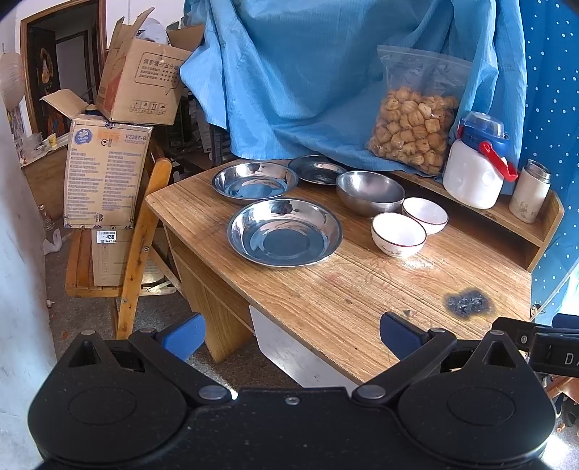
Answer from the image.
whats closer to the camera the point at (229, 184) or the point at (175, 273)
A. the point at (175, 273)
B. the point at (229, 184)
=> B.
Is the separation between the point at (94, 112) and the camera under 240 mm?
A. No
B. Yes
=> A.
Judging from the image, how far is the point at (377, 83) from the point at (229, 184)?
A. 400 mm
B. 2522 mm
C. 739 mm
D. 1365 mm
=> A.
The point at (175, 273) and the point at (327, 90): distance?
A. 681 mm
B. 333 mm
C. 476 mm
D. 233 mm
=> A.
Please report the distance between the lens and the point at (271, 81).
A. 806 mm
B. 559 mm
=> B.
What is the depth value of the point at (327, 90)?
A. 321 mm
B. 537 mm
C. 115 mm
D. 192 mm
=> B.
